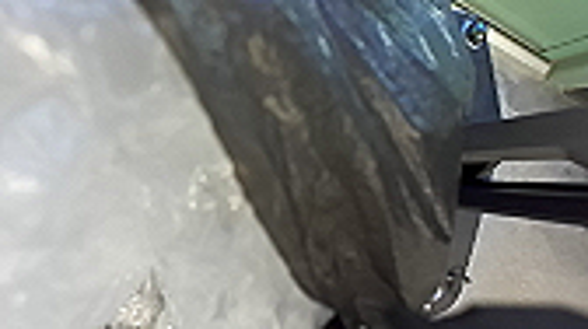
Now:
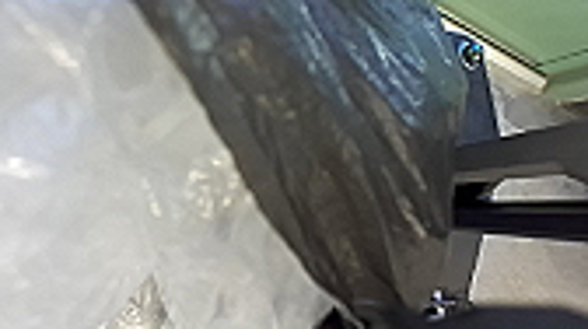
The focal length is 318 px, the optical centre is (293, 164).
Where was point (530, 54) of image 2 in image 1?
[534, 40]
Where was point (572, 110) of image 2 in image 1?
[573, 96]
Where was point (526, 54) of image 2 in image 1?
[531, 40]
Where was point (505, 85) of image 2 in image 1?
[509, 71]
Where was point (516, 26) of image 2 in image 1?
[520, 10]
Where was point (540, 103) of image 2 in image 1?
[543, 89]
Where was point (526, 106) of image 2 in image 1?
[529, 92]
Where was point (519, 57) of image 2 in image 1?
[525, 43]
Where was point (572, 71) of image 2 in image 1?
[576, 57]
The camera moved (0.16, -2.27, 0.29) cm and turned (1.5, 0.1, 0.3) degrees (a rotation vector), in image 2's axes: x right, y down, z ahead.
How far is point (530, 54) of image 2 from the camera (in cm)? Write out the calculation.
Same point in image 1: (534, 40)
Lens distortion: small
Corrected for the turn = (534, 40) rotated by (-1.5, -0.1, -0.3) degrees = (530, 48)
Disparity in y = 48 − 54 = -6 px, too small to triangulate
Depth ≈ 106.6 cm
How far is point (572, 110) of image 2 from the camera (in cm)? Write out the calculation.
Same point in image 1: (573, 96)
Lens distortion: small
Corrected for the turn = (573, 96) rotated by (-1.5, -0.1, -0.3) degrees = (570, 103)
Disparity in y = 103 − 110 = -7 px, too small to triangulate
Depth ≈ 123.0 cm
